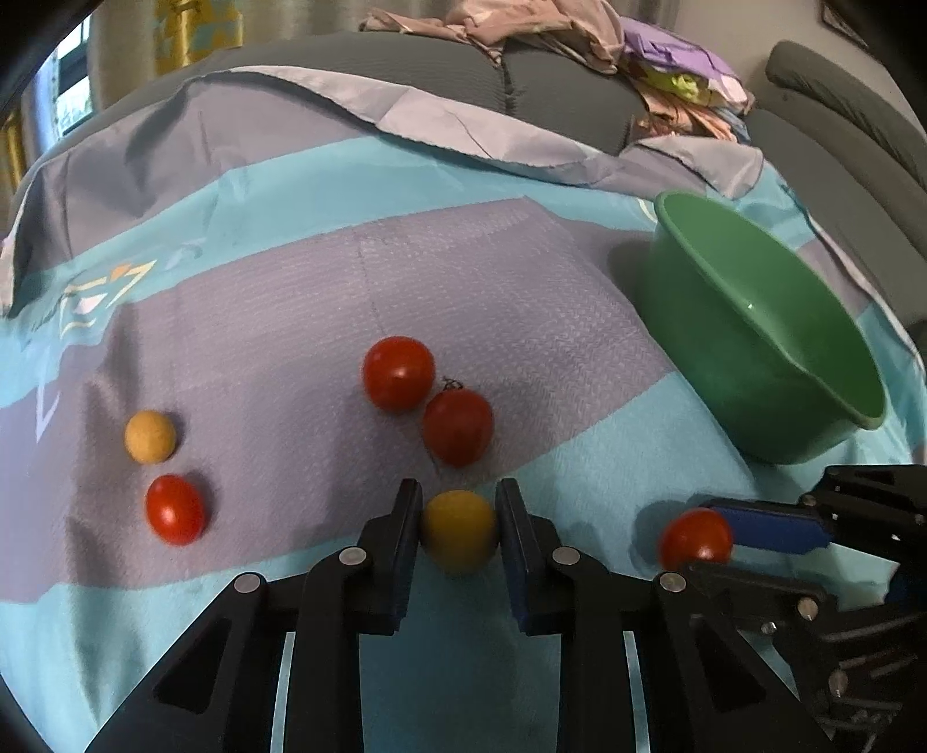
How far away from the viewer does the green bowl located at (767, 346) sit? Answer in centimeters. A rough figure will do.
10 centimeters

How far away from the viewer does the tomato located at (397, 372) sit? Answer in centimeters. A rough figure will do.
14 centimeters

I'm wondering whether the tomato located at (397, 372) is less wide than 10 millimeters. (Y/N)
N

